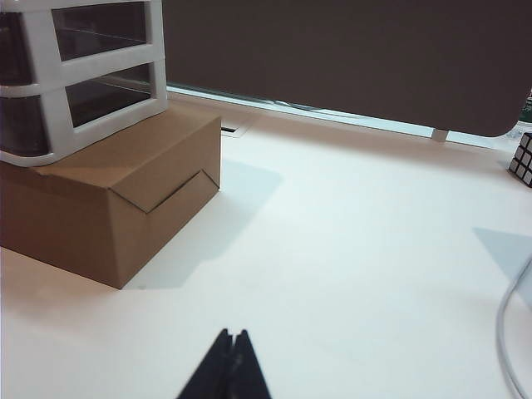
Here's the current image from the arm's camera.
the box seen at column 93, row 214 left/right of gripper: left
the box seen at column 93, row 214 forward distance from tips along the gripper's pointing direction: 0.156 m
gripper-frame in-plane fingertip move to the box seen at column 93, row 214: 0.118 m to the left, then 0.067 m down
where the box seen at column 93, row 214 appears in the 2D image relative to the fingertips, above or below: above
